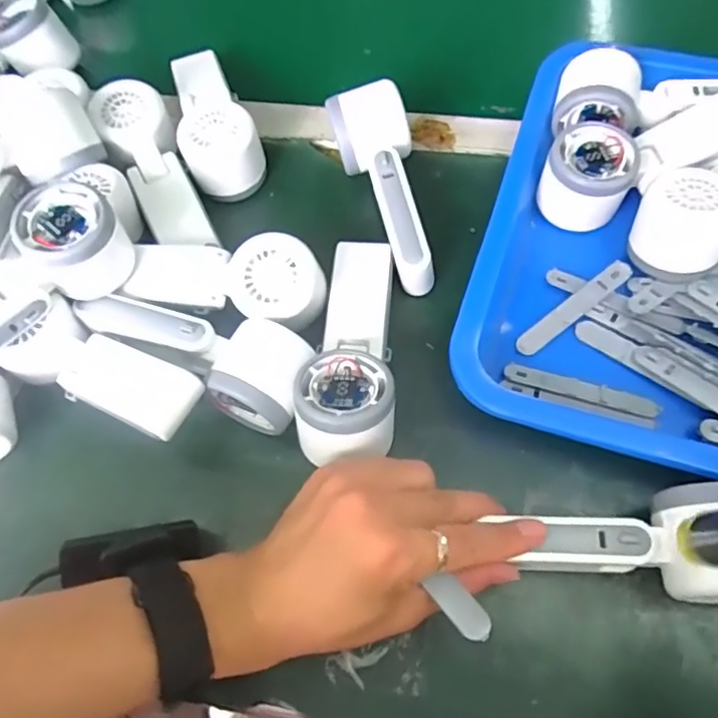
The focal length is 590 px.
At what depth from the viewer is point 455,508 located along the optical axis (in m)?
0.30

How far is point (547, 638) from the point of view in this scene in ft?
1.05

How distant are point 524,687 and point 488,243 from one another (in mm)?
262

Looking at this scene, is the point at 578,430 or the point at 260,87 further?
the point at 260,87

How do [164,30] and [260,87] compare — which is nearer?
[164,30]

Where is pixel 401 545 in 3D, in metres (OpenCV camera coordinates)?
(0.019, 0.083, 0.265)

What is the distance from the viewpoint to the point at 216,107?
0.46 meters

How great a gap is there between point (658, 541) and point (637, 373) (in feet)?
0.38

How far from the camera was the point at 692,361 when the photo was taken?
0.37m

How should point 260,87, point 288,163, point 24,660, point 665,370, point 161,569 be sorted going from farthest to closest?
point 260,87, point 288,163, point 665,370, point 161,569, point 24,660

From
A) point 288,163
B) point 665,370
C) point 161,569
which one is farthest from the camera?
point 288,163

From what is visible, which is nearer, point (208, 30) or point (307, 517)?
point (307, 517)

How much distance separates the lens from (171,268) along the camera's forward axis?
402 mm

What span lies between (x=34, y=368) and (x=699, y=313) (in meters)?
0.43

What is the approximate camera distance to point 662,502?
1.041ft

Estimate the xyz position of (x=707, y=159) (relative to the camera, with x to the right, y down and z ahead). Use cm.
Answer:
(23.6, -13.5, 40.3)

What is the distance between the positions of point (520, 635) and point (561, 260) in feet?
0.82

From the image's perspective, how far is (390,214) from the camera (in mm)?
407

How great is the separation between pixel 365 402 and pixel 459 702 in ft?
0.54

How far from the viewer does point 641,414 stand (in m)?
0.37

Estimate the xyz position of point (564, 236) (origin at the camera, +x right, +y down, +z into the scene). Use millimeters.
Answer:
(151, -90, 436)

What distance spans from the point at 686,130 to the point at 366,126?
223mm

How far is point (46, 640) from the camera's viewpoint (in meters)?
0.24
